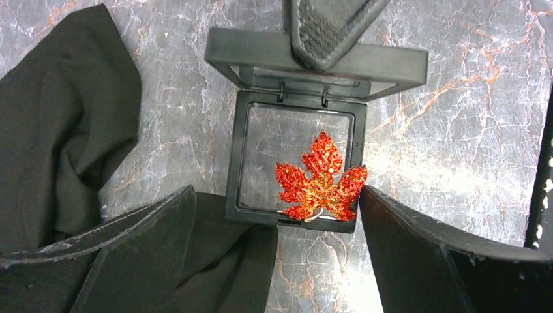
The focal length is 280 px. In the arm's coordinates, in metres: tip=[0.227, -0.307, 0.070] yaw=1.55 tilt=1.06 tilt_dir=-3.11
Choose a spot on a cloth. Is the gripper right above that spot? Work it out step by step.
Cloth: at (72, 87)
Going straight down, the gripper lands at: (277, 192)
Gap right in the picture ≈ -0.150 m
Gap up in the picture ≈ 0.078 m
Picture right, in the arm's axes = (cos(yaw), sin(yaw)) = (cos(1.55), sin(1.55)) = (0.021, 1.000)
Picture up, in the arm's axes = (-sin(yaw), cos(yaw)) = (-1.000, 0.021)
Move = gap right · picture right + gap up · picture up = -0.150 · (0.021, 1.000) + 0.078 · (-1.000, 0.021) = (-0.081, -0.148) m
New position = tip + move = (0.227, -0.307) + (-0.081, -0.148) = (0.146, -0.455) m
Distance to move = √((-0.081)² + (-0.148)²) = 0.169 m
Lined up (within 0.02 m)? 0.169 ≥ 0.02, so no
